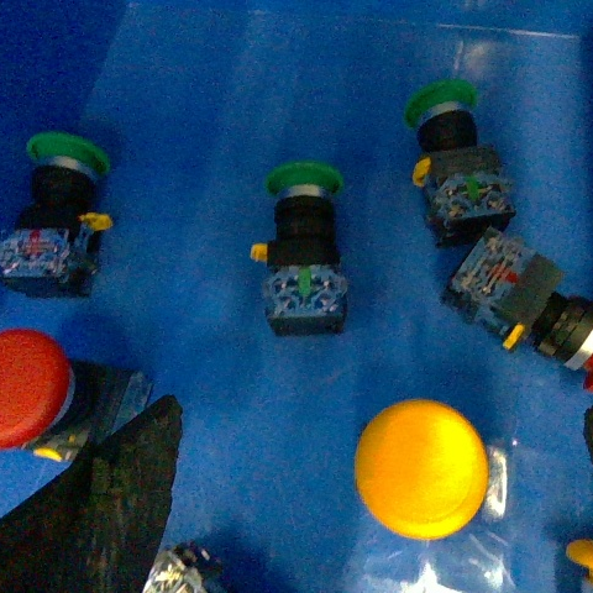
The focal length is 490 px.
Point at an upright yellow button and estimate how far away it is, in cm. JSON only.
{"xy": [420, 467], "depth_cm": 14.3}
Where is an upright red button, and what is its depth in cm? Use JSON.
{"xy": [6, 388], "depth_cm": 15.7}
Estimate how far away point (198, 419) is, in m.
0.213
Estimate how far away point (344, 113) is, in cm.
28.1
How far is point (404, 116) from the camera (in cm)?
27.8
